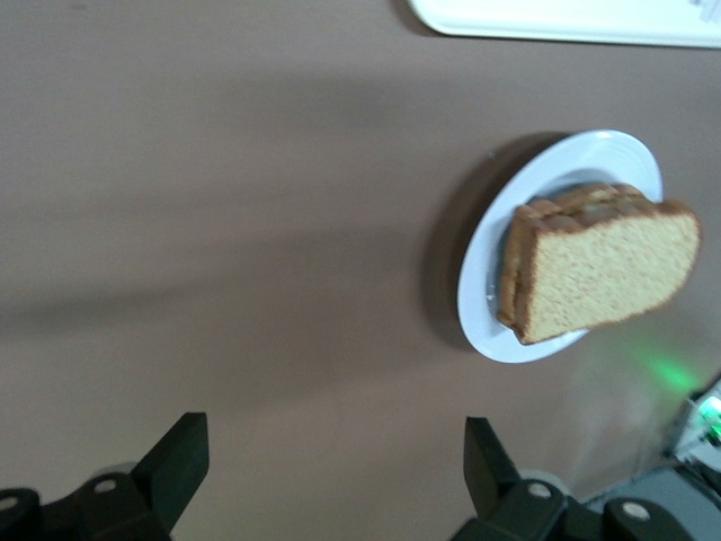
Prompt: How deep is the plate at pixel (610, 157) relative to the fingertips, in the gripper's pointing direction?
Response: 19.0 cm.

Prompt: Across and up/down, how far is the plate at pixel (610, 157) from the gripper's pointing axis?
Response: 20.3 cm to the right, then 13.9 cm up.

